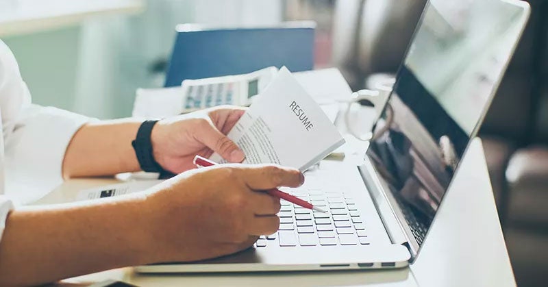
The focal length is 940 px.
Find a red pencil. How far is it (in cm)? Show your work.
Pixel: (272, 191)
Endpoints: (194, 158), (325, 211)
Span in pixels = sqrt((325 - 194)^2 + (211 - 158)^2) = 141 px
True span ≈ 14.3 cm
Distance from the camera = focal length * true span / span in pixels = 940 * 14.3 / 141 = 95.3 cm
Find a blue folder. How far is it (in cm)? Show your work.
Pixel: (238, 51)
Endpoints: (171, 57), (312, 44)
Span in pixels = sqrt((312 - 171)^2 + (57 - 44)^2) = 142 px
True span ≈ 25.3 cm
Distance from the camera = focal length * true span / span in pixels = 940 * 25.3 / 142 = 167.5 cm
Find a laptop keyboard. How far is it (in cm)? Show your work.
Pixel: (318, 222)
Endpoints: (260, 236), (362, 218)
Span in pixels = sqrt((362 - 260)^2 + (236 - 218)^2) = 104 px
True span ≈ 11.1 cm
Distance from the camera = focal length * true span / span in pixels = 940 * 11.1 / 104 = 100.3 cm
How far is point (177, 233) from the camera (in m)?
0.921
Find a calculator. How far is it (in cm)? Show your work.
Pixel: (225, 90)
Endpoints: (182, 99), (277, 72)
Span in pixels = sqrt((277 - 182)^2 + (99 - 72)^2) = 99 px
True span ≈ 14.8 cm
Distance from the camera = focal length * true span / span in pixels = 940 * 14.8 / 99 = 140.5 cm
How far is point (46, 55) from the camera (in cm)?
198.9
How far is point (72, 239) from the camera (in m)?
0.918
